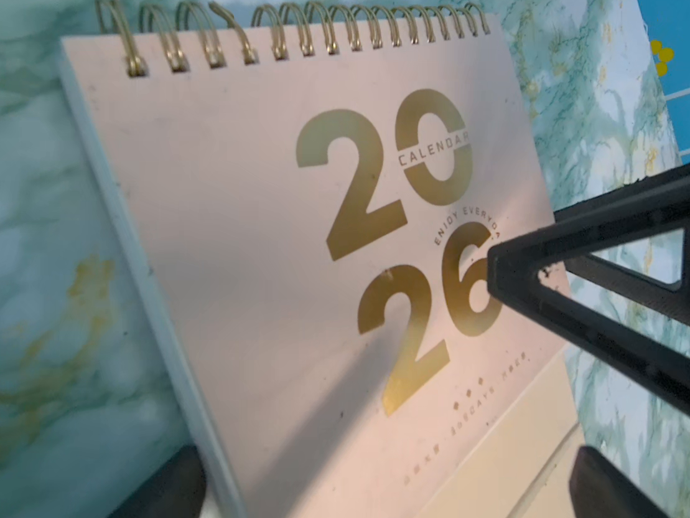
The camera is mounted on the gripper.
Q: to reach the central peach-beige spiral-bound calendar the gripper should move how much each direction in its frame
A: left: 1.6 cm, up: 5.0 cm, forward: 4.8 cm
